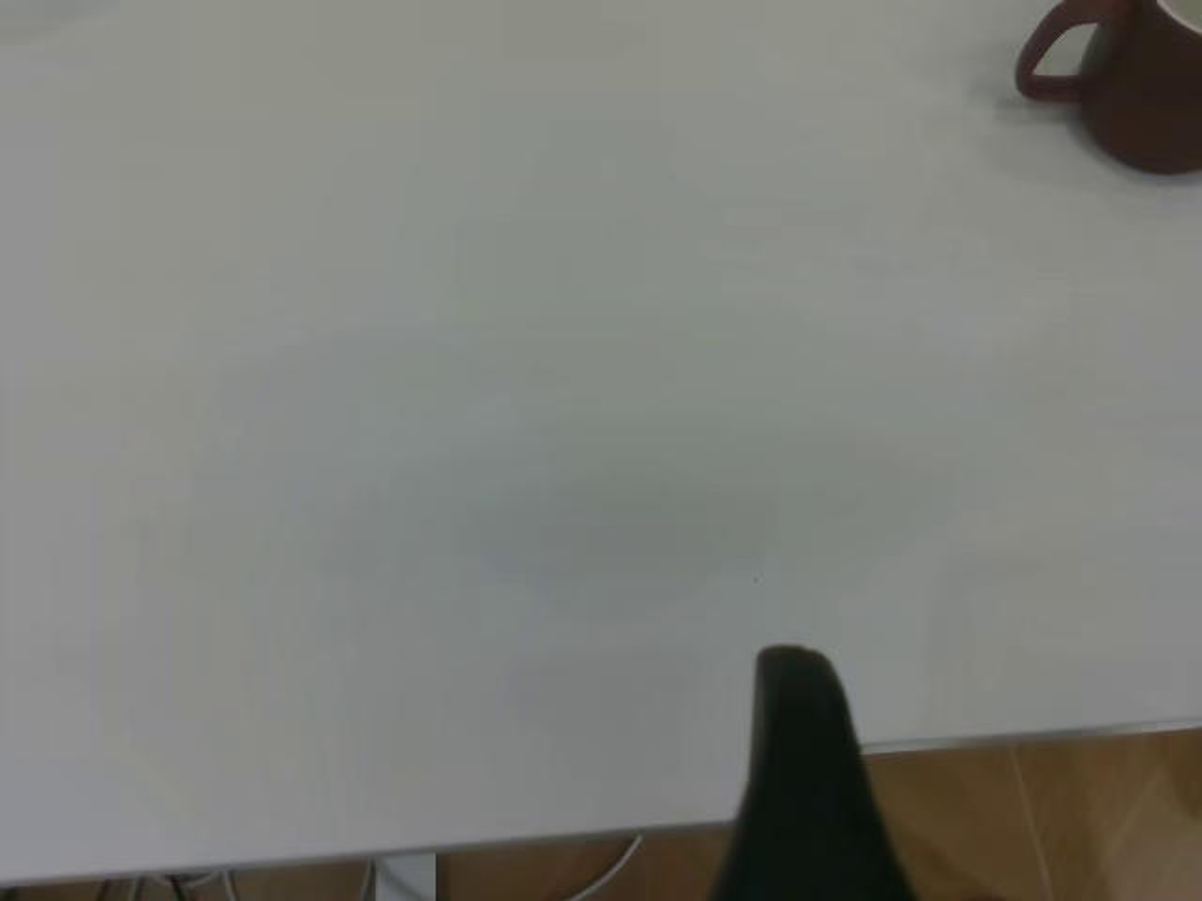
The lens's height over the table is 0.48m.
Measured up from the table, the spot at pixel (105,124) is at 0.00m.
